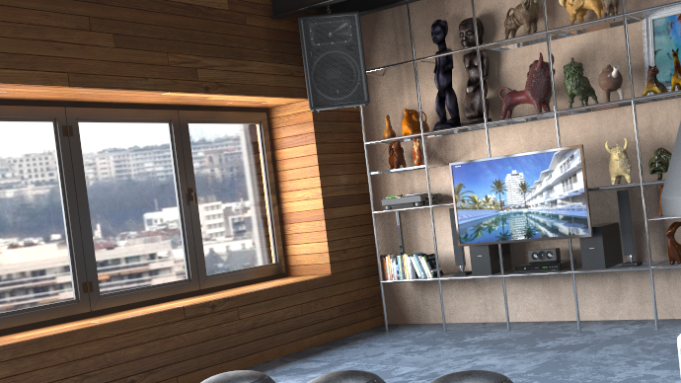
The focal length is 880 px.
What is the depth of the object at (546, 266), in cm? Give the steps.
Endpoints: (514, 269), (569, 264)
Real size: about 41.3 cm
Size in the image = sqrt((569 - 514)^2 + (269 - 264)^2) = 55 px
Distance = focal length * real size / size in the image = 880 * 41.3 / 55 = 660.8 cm
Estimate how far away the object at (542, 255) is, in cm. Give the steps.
Endpoints: (528, 258), (560, 255)
Real size: about 23.6 cm
Size in the image = sqrt((560 - 528)^2 + (258 - 255)^2) = 32 px
Distance = focal length * real size / size in the image = 880 * 23.6 / 32 = 649.0 cm
